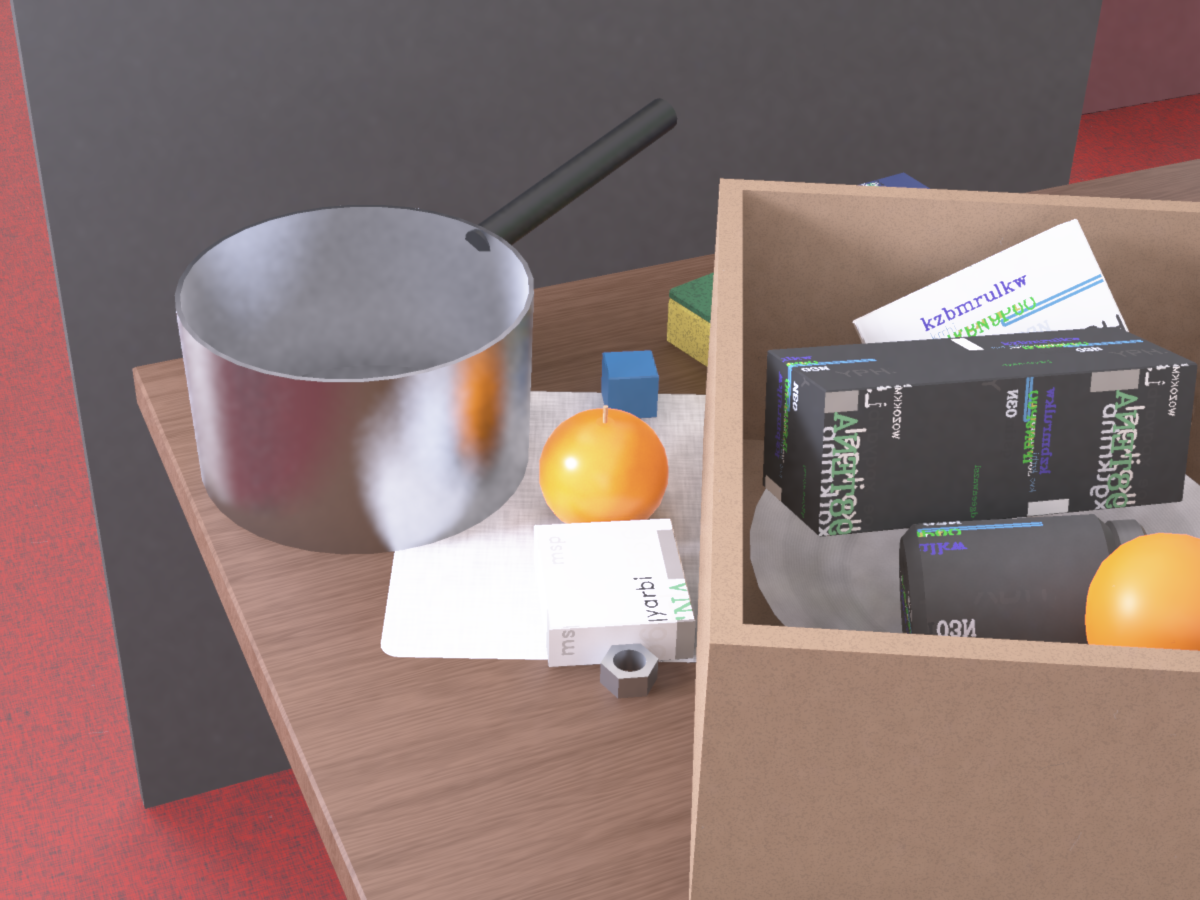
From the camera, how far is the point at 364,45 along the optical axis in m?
1.406

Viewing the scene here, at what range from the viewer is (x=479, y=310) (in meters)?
1.132

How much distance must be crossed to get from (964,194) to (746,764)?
417 millimetres

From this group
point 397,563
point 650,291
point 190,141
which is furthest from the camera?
point 190,141

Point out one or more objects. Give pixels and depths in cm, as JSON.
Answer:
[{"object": "nut", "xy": [629, 661], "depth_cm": 95.2}, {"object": "pot", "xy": [372, 324], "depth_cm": 116.6}]

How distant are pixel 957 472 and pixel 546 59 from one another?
723mm

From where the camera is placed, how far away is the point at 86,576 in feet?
6.589

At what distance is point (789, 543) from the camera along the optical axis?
0.969 m

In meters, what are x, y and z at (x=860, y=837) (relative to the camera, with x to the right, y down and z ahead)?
(0.108, 0.160, 0.767)

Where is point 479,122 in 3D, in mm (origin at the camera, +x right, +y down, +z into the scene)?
(-96, -262, 1482)

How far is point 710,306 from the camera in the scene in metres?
1.183

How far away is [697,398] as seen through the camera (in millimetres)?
1167

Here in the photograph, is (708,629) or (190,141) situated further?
(190,141)

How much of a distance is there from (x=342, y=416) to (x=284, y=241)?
188mm

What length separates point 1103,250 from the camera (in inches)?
40.85

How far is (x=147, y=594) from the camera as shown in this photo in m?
1.598

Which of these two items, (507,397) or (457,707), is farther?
(507,397)

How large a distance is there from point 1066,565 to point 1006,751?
0.376 feet
